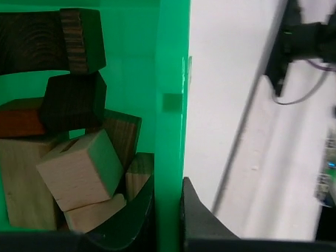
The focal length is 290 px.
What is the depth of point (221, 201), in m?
0.412
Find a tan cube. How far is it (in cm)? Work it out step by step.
Position in the image: (80, 170)
Edge pixels: (49, 190), (117, 156)
Size in the image = sqrt((117 - 49)^2 + (190 - 156)^2) = 76 px
Physical size ≈ 4.2 cm
Distance from the camera = focal length * physical size / size in the image = 290 * 4.2 / 76 = 16.0 cm
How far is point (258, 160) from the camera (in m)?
0.484
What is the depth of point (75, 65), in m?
0.149
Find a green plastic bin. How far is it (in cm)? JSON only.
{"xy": [173, 80], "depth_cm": 9.4}
